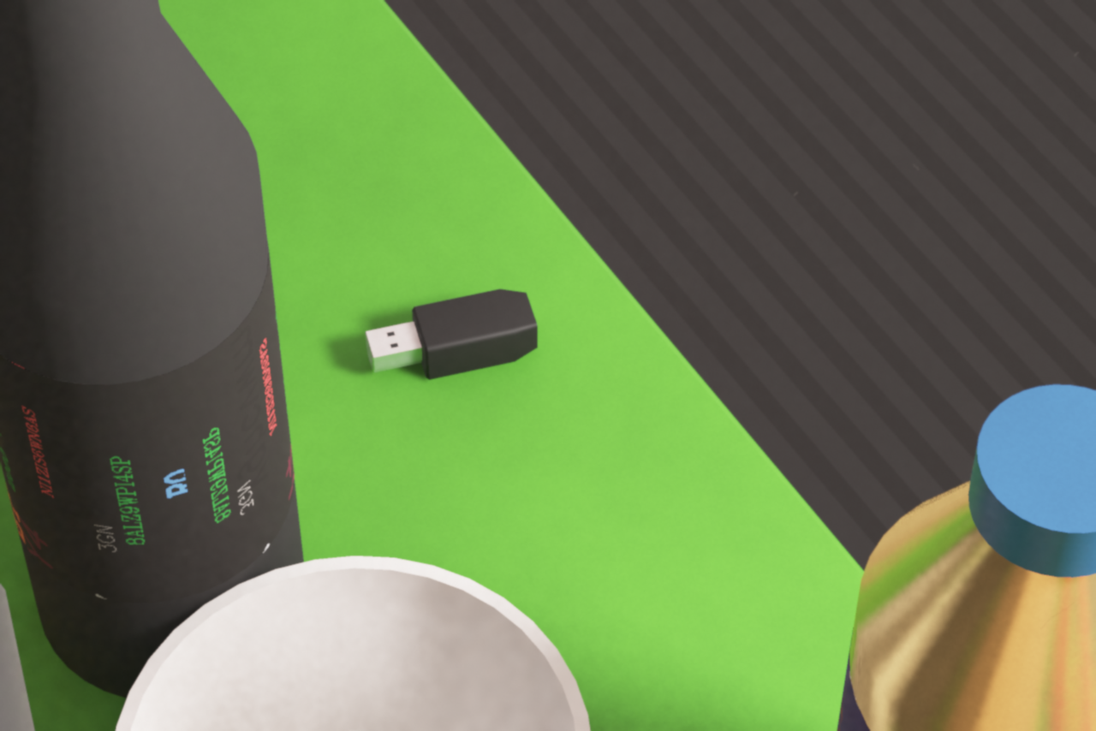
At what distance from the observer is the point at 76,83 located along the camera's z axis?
511 mm

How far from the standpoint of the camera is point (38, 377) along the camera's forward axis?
55.7cm

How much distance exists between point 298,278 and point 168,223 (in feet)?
0.61

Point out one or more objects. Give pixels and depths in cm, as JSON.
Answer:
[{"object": "plug", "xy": [458, 335], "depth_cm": 69.2}]

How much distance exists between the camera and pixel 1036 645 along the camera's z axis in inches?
19.58

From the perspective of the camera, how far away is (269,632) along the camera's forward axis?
62.9 centimetres

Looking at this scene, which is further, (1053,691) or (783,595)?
(783,595)

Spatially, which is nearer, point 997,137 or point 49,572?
point 49,572

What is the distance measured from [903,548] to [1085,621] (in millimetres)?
39

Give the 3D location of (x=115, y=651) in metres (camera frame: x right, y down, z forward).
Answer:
(-0.092, 0.061, 0.632)

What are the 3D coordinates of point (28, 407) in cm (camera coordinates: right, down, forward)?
(-10.0, 0.8, 56.8)

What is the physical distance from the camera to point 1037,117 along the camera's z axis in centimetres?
176.7

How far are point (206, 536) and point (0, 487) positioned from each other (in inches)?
3.83

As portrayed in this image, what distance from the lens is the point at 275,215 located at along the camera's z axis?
2.399 ft

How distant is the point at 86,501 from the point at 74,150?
0.308 feet

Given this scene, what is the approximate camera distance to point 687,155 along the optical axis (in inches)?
68.83

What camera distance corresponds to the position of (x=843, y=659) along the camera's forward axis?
0.65 m

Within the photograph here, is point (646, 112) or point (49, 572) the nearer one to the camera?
point (49, 572)
